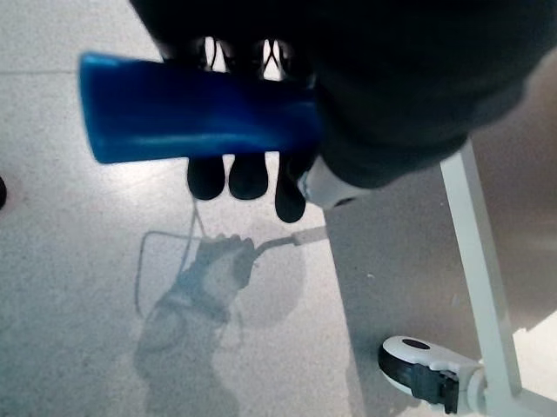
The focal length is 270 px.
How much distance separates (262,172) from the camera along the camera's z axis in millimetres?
132

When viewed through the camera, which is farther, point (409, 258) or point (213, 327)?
point (409, 258)

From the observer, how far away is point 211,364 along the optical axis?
1.294 ft

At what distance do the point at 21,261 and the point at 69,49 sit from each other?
29.5 centimetres

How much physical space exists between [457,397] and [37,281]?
56.9 centimetres

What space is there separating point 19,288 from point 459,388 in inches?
23.07

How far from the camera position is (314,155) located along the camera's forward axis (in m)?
0.116

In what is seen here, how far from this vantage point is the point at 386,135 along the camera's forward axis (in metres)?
0.076

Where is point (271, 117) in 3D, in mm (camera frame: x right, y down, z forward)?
(-4, -44, 110)

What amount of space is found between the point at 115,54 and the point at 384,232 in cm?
52.9

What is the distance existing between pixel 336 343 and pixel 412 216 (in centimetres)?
29.0

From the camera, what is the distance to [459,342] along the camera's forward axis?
55.1 centimetres

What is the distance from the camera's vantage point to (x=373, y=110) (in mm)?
71

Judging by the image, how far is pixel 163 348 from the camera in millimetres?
376

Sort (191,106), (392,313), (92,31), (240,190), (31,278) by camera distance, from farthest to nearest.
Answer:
(392,313), (92,31), (31,278), (240,190), (191,106)

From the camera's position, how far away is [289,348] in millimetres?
434

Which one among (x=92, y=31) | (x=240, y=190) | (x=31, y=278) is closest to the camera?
(x=240, y=190)

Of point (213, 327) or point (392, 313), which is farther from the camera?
point (392, 313)

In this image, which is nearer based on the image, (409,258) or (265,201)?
(265,201)

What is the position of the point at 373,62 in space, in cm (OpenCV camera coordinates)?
(2.0, -3.6, 6.0)

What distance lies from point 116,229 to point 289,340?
30.5 cm

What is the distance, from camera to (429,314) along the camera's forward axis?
1.748ft

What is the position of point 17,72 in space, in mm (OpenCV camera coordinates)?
(-351, -203, 354)
